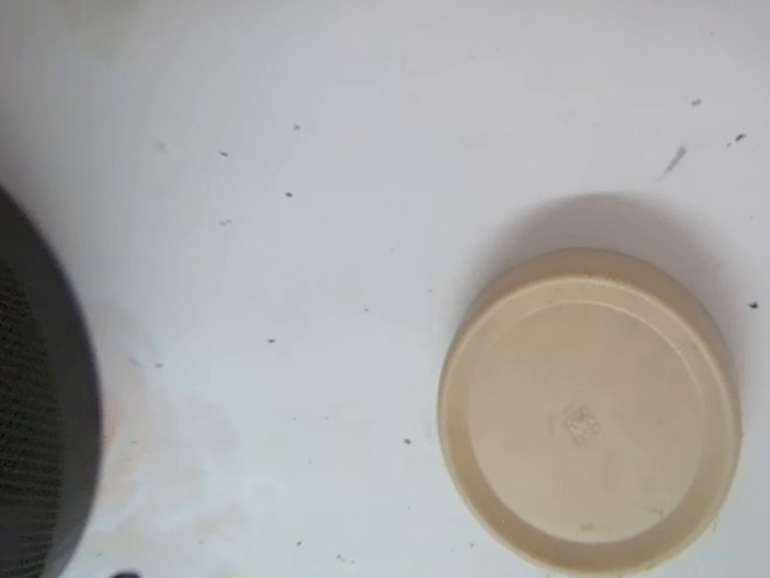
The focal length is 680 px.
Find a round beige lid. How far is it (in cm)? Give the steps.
Location: (587, 413)
Opposite edges: (444, 451), (729, 376)
Span in the image = sqrt((729 - 444)^2 + (451 - 376)^2) = 295 px
Real span: about 8.1 cm
Depth = focal length * real span / span in the image = 680 * 8.1 / 295 = 18.7 cm
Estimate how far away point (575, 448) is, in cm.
19.0
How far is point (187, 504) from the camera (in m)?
0.234
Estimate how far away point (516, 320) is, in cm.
18.9
